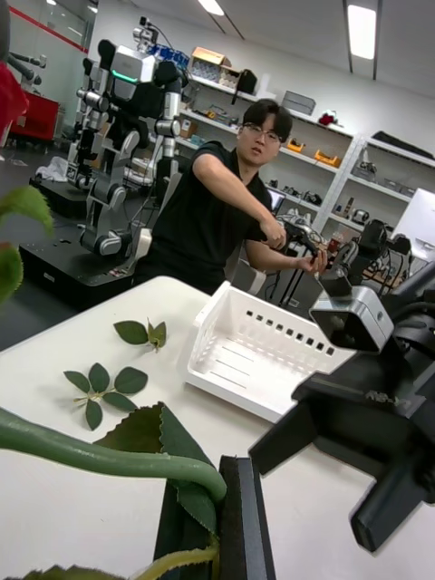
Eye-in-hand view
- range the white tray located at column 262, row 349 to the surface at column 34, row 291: 1.78 m
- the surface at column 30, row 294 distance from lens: 2.08 m
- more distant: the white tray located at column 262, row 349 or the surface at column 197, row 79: the surface at column 197, row 79
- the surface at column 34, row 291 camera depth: 2.12 m
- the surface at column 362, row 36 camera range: 4.04 m
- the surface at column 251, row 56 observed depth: 5.60 m
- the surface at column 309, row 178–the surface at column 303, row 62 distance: 1.76 m
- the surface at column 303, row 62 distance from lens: 5.34 m
